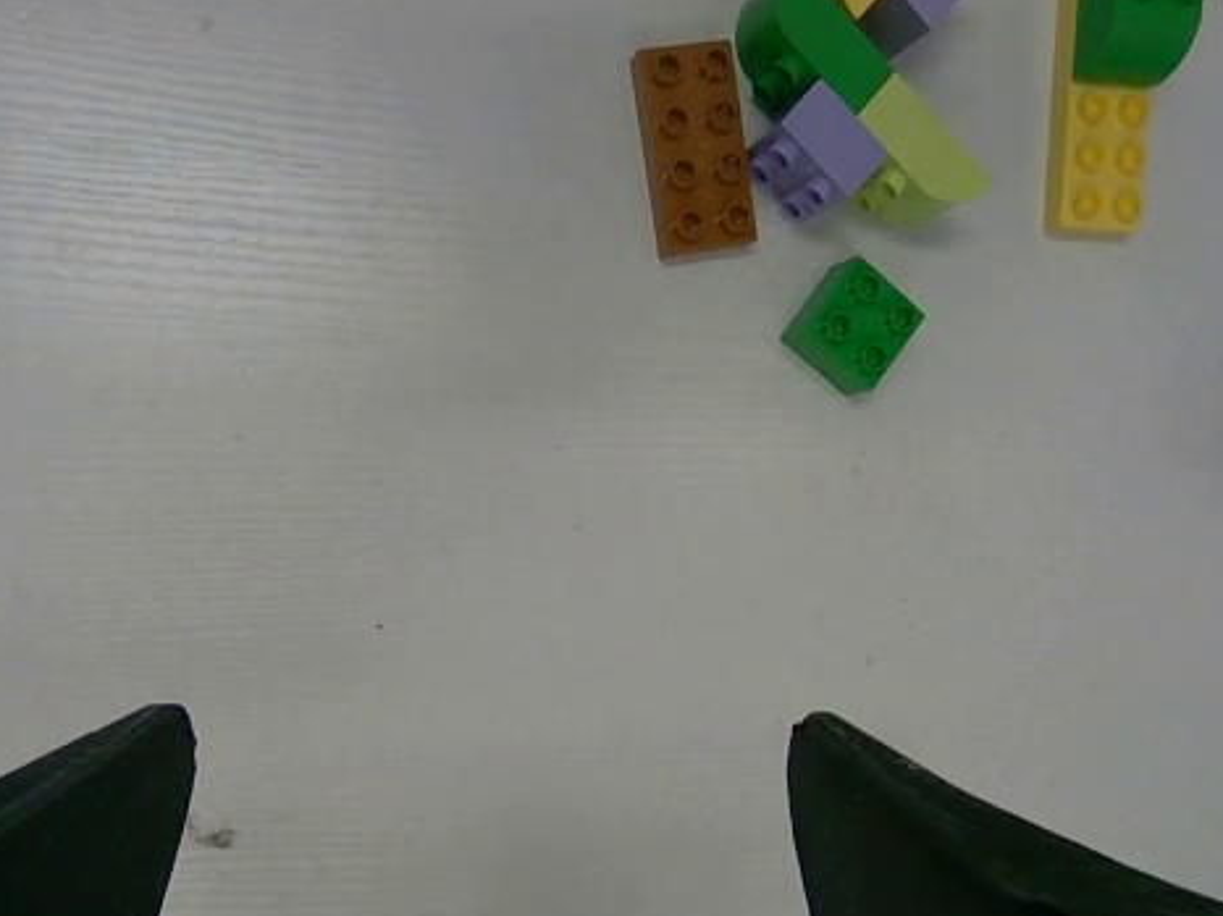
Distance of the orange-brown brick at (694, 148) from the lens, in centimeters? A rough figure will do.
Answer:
32 centimeters
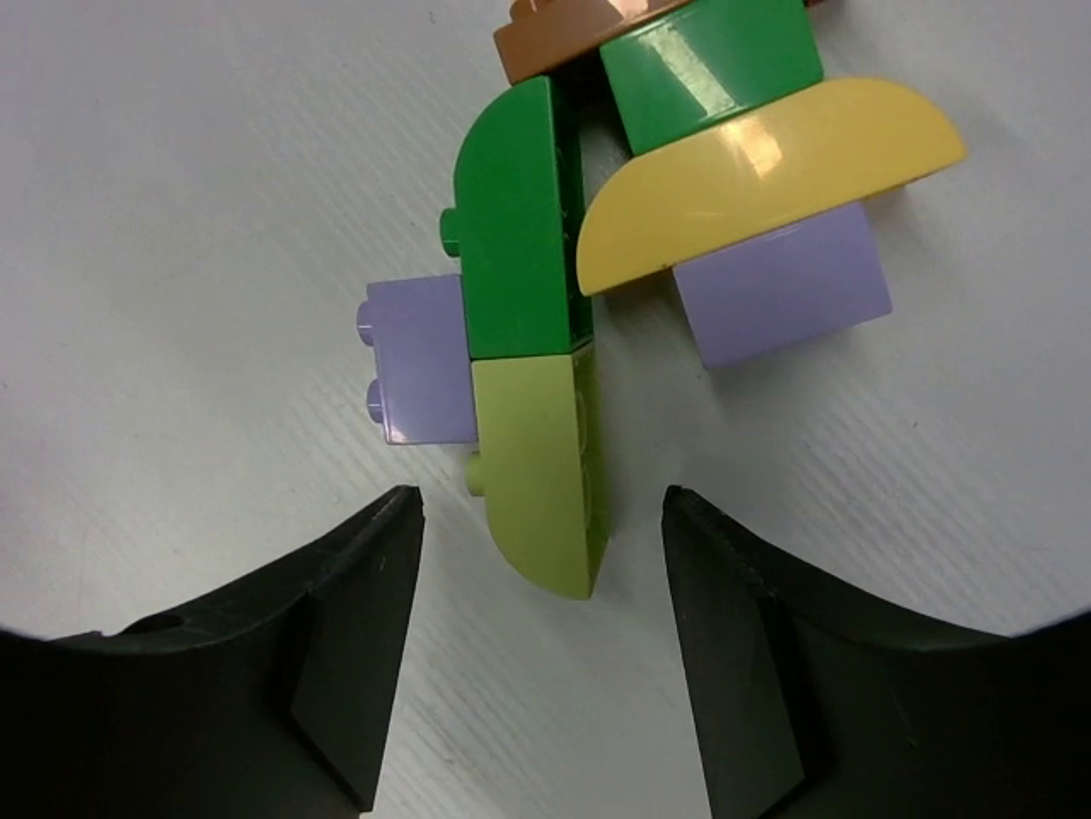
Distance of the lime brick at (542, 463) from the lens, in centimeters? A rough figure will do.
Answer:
12 centimeters
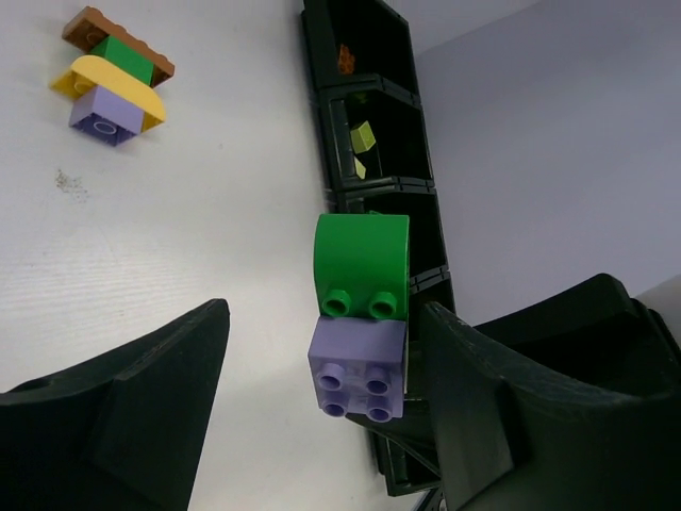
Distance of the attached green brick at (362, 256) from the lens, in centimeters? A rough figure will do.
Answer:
14 centimeters
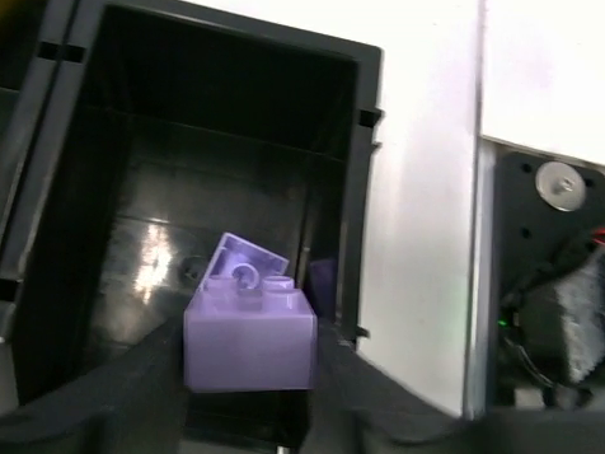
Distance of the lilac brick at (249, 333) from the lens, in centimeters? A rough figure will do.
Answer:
13 centimeters
